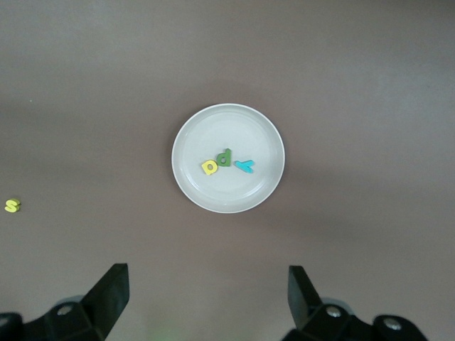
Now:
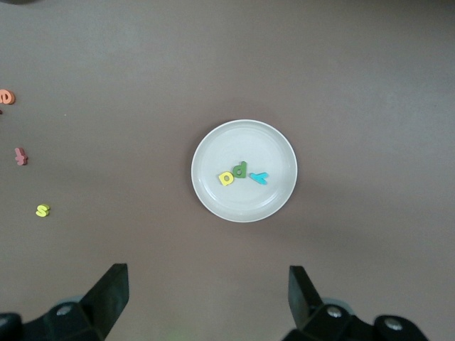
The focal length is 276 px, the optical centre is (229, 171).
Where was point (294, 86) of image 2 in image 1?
[281, 66]
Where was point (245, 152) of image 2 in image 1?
[229, 139]
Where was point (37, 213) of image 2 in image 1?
[6, 208]
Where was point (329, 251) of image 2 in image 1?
[319, 240]
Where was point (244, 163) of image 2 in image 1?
[228, 150]
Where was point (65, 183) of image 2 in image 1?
[35, 176]
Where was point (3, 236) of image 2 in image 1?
out of view
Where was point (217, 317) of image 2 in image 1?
[205, 310]
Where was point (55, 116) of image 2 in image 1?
[20, 102]
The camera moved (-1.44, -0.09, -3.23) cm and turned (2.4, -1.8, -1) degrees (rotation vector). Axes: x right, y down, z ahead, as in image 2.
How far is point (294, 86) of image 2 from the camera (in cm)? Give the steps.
Same point in image 1: (281, 66)
Lens distortion: small
With the camera's turn undone = (281, 66) rotated by (-2.4, 1.8, 1) degrees = (291, 79)
Disparity in y = 79 - 86 = -7 px, too small to triangulate
Depth by eye: about 50.3 cm
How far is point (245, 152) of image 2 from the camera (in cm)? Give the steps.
Same point in image 1: (229, 139)
Lens distortion: small
With the camera's turn undone = (229, 139) rotated by (-2.4, 1.8, 1) degrees = (238, 151)
Disparity in x = 238 - 245 = -7 px, too small to triangulate
Depth by eye: about 52.6 cm
